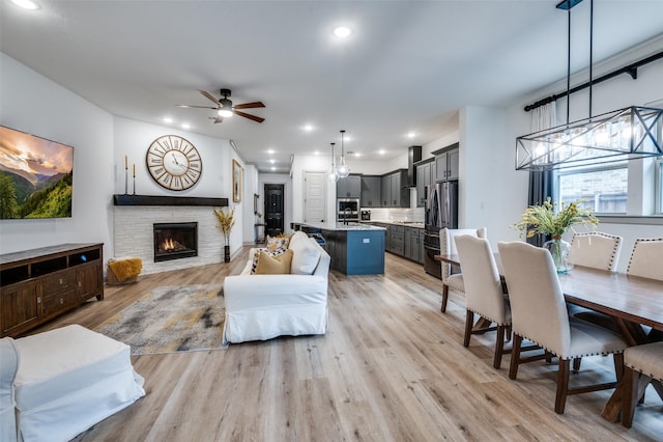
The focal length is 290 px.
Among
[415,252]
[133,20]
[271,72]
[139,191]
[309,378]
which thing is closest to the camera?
[309,378]

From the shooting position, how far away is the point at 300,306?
2.76 metres

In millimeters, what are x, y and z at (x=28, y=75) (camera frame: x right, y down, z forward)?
(-3540, -1701, 3340)

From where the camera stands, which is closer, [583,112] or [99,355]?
[99,355]

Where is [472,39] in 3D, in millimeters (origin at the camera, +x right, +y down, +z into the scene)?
(1390, -1777, 2811)

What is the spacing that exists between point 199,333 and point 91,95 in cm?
391

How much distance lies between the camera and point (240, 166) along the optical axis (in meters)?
8.59

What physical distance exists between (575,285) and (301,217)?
7020 mm

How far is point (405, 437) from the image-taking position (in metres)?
1.60

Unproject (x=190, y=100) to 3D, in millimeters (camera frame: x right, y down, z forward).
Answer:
(-2170, -1852, 4387)

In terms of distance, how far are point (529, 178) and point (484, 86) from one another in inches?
60.7

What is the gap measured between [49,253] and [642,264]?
18.4ft

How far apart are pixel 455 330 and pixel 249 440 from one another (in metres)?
2.29

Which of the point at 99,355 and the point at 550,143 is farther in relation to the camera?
the point at 550,143

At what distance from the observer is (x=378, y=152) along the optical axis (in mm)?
8172

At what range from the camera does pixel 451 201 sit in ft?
16.3

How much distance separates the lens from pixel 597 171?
3.62 m

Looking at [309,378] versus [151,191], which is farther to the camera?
[151,191]

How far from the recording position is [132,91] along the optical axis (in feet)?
13.3

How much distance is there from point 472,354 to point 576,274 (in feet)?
3.53

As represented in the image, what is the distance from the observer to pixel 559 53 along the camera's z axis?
3072 mm

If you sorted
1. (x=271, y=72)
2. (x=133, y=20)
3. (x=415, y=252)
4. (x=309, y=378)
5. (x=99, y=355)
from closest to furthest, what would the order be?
(x=99, y=355), (x=309, y=378), (x=133, y=20), (x=271, y=72), (x=415, y=252)

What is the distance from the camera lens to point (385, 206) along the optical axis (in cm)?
894
